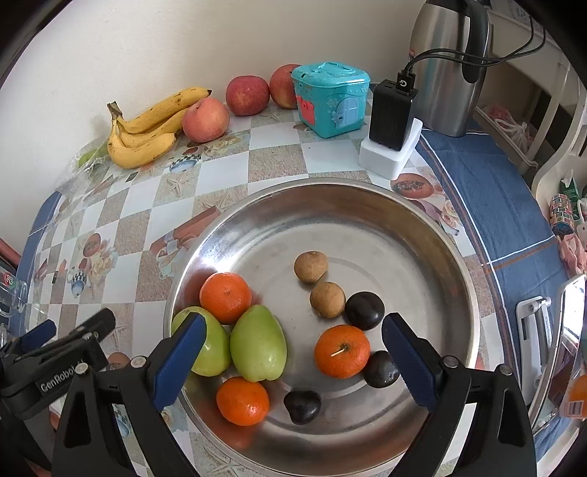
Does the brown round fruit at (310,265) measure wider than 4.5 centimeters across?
no
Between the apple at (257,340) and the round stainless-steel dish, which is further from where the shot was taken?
the round stainless-steel dish
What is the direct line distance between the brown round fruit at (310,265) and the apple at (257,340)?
approx. 6.6 centimeters
